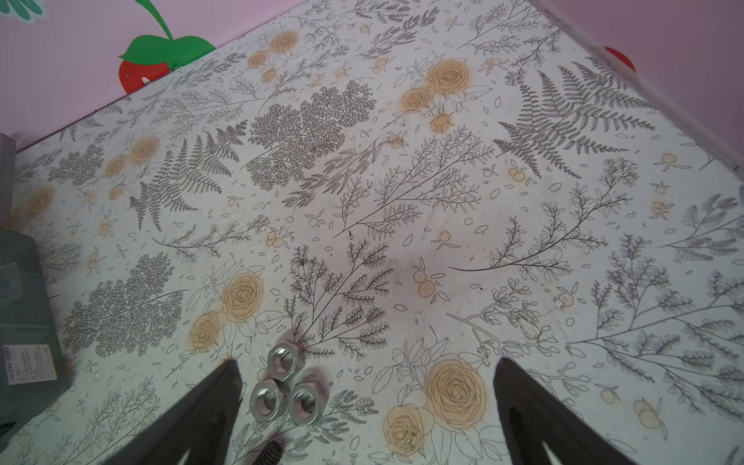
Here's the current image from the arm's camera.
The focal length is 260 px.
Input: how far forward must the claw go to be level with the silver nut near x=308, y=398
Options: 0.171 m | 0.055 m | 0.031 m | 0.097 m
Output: 0.055 m
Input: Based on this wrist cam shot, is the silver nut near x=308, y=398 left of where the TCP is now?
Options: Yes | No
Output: Yes
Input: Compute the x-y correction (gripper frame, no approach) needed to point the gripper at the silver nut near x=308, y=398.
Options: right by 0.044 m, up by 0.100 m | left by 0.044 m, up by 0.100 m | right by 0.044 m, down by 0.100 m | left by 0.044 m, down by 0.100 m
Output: left by 0.044 m, down by 0.100 m
